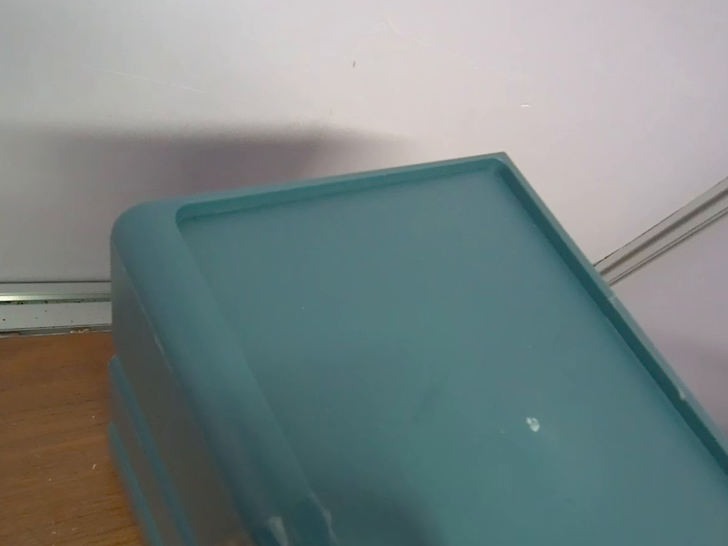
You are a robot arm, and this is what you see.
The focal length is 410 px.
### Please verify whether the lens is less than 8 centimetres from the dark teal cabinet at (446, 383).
No

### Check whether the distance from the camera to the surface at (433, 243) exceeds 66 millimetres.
Yes

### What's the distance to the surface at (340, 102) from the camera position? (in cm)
Roughly 27.0 centimetres

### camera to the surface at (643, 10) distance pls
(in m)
Roughly 0.307 metres

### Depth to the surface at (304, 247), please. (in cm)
Roughly 13.2 centimetres

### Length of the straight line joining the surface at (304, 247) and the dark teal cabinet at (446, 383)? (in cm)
Roughly 6.0 centimetres

